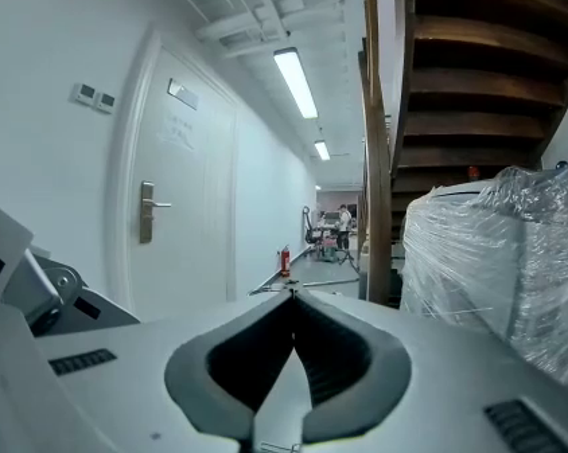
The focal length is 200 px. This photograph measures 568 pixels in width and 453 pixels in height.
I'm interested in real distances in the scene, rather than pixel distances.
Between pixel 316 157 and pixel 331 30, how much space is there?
319.1cm

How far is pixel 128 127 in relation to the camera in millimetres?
929

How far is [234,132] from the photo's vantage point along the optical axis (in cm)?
198.3

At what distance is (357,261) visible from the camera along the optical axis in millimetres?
4014

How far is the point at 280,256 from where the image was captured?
3.463m

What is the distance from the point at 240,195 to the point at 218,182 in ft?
1.282

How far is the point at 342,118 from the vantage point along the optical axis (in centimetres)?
327.9

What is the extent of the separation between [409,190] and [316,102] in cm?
215.3

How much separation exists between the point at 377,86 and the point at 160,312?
238.2 cm

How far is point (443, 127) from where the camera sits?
1.041 m

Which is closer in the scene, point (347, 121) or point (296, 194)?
point (347, 121)

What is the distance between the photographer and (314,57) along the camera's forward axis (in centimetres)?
181.2

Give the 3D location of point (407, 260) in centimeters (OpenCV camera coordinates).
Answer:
(60.0, 18.3, 91.8)

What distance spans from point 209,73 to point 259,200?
159.0cm

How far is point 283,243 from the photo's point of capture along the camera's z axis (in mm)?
3541

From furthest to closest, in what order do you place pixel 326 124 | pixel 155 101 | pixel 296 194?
pixel 296 194
pixel 326 124
pixel 155 101

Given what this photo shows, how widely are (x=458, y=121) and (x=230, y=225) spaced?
7.021 feet

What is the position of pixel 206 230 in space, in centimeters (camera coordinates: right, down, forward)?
(-66.9, 4.7, 172.7)

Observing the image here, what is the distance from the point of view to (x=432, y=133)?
42.28 inches

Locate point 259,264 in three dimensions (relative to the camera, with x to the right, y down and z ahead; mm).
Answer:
(-326, 499, 2703)

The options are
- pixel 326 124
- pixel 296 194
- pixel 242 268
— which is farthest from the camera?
pixel 296 194

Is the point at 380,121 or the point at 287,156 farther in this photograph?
the point at 287,156
